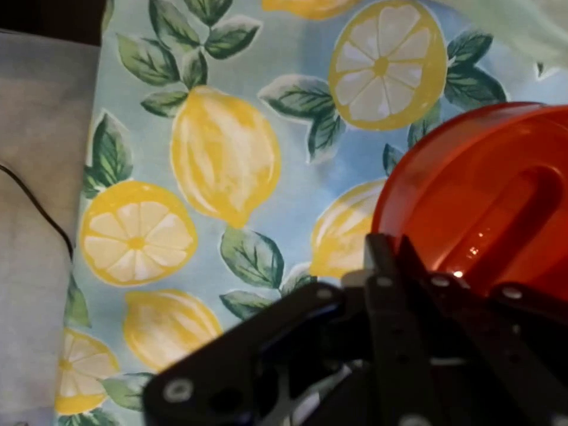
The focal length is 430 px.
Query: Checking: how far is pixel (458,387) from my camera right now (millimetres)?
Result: 87
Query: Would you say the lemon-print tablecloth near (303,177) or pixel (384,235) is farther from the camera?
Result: lemon-print tablecloth near (303,177)
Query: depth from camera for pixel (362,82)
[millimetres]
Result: 270
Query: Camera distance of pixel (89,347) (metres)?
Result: 0.326
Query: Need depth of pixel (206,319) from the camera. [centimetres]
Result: 31.8
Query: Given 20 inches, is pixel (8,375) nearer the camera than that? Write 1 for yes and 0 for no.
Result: 0
